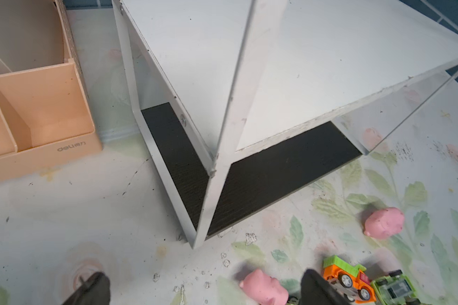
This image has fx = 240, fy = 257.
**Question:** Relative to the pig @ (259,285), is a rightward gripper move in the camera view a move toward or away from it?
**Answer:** Toward.

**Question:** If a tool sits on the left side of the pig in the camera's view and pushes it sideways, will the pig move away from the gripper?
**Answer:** Yes.

